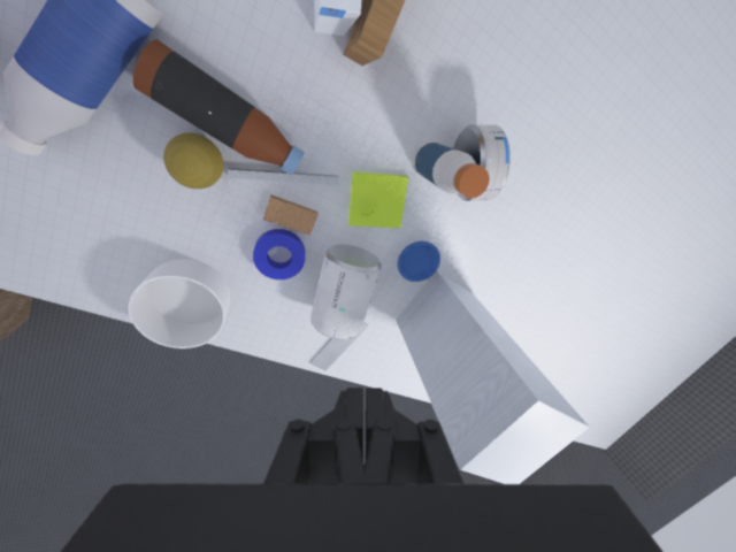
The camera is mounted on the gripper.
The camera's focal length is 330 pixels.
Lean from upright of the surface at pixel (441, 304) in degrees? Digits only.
0

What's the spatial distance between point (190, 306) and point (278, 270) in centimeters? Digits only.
13.7

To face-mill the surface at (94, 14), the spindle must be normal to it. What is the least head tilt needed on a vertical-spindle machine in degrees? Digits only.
13

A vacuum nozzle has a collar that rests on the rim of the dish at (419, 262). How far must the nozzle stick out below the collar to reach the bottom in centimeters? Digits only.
1.0

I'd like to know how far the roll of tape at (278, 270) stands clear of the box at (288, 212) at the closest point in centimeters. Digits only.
0.6

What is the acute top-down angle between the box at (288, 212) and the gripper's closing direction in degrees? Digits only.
23

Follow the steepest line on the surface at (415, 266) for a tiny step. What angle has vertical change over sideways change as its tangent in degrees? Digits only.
1

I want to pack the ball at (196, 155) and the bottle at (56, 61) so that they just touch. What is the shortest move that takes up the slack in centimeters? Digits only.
6.1

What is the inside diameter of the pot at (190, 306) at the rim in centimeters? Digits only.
10.2

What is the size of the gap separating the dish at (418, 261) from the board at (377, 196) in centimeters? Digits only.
2.8

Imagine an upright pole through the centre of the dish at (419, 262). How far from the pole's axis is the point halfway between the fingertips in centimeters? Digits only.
16.9

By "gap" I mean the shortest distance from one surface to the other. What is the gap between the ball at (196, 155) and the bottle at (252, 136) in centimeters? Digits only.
0.5

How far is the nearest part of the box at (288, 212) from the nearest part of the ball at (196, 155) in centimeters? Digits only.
5.7

